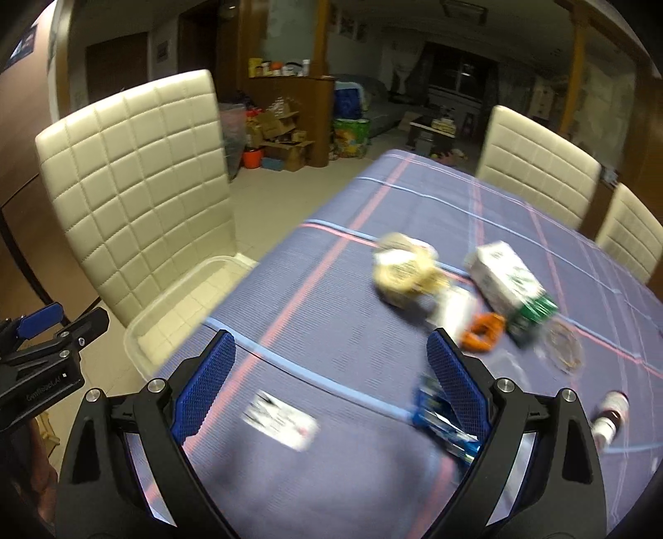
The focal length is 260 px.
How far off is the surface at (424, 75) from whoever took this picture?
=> 418.4 centimetres
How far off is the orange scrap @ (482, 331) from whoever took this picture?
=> 19.7 centimetres
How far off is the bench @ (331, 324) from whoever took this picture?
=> 20.3 centimetres
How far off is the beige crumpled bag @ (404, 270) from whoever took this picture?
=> 21.1 centimetres
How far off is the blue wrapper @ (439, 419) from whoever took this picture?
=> 13.1 centimetres
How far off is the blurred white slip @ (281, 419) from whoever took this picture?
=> 14.3 centimetres
